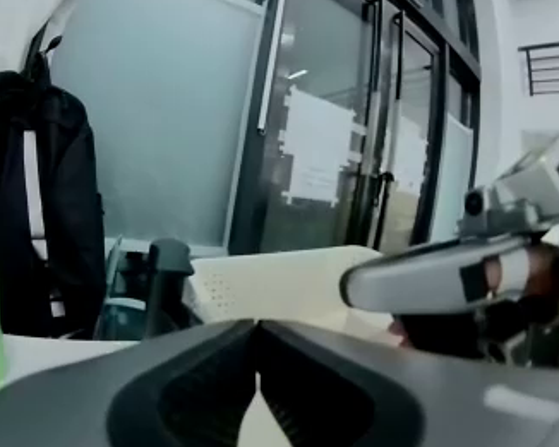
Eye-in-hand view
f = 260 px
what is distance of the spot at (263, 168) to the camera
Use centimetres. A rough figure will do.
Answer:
Roughly 112 cm from the viewpoint.
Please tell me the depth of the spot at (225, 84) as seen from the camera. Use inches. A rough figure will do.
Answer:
41 in.
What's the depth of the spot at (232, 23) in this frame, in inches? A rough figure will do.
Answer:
The spot at (232, 23) sits about 39 in away.
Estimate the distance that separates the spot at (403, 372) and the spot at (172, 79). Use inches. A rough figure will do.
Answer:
Roughly 46 in.
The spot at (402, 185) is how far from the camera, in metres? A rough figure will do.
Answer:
1.79 m or so.
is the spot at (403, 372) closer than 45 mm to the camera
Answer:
No
